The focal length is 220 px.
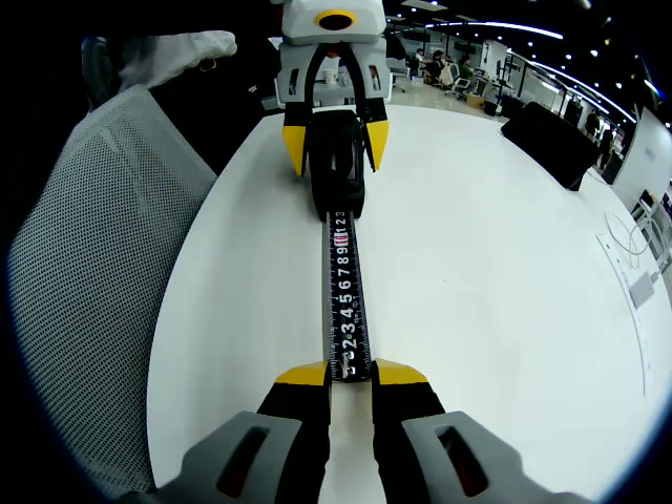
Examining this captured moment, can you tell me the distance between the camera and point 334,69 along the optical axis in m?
0.796

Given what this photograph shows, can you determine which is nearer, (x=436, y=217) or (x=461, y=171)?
(x=436, y=217)

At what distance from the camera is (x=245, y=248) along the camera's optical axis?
7.23 inches

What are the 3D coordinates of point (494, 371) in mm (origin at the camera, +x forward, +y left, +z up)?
(112, -100, -76)

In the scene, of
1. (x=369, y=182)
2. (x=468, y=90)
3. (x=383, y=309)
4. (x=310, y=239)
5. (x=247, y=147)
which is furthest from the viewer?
(x=468, y=90)

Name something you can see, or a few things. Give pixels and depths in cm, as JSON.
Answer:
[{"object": "blade", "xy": [348, 294], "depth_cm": 14.5}]

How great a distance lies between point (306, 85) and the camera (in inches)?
5.70

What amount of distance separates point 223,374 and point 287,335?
0.055 m

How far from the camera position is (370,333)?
0.136 m

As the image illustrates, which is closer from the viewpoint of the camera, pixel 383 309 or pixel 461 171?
pixel 383 309

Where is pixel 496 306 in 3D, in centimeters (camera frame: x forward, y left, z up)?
(14.0, -11.6, -3.7)

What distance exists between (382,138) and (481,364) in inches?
7.61

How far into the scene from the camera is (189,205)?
244mm

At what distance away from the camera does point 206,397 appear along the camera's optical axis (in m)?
0.107

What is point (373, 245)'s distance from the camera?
179mm

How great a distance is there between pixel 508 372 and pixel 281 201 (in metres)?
0.253

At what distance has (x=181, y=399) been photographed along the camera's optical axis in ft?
0.337

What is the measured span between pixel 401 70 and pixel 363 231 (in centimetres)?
444.2
